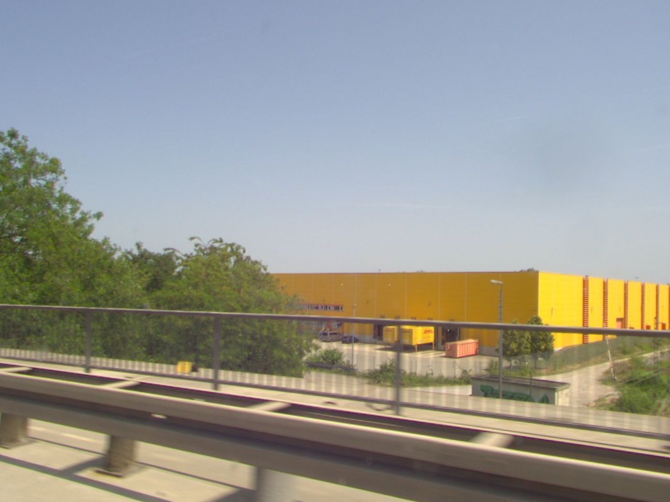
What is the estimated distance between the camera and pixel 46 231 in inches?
800

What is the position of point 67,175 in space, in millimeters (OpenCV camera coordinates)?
(-11986, -3223, 24110)

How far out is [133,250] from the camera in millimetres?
33695

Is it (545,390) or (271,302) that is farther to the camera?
(545,390)

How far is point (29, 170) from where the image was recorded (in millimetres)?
21976

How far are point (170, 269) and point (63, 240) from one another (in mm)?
11891

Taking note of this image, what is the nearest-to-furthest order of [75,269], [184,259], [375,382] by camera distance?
[75,269] < [184,259] < [375,382]

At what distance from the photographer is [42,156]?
23.6 m

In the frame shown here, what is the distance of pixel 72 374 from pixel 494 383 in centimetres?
3941

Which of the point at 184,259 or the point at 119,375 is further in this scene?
the point at 184,259

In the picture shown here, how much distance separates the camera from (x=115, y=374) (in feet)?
27.4

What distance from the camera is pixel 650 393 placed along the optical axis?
184 feet

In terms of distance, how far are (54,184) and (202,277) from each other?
10130 millimetres

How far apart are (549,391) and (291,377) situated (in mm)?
20288

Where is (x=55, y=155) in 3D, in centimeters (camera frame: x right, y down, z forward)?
(-1235, -402, 2375)

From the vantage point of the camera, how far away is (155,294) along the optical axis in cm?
2924

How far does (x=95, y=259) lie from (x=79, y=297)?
161 centimetres

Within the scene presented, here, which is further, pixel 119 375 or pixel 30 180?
pixel 30 180

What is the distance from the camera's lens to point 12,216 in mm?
20135

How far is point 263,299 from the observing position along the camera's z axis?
34.2 metres

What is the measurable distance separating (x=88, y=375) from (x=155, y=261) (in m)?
26.3

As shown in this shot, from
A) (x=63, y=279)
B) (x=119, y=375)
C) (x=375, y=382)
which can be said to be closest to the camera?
(x=119, y=375)

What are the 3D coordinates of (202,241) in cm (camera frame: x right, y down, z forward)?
(-964, -64, 3919)
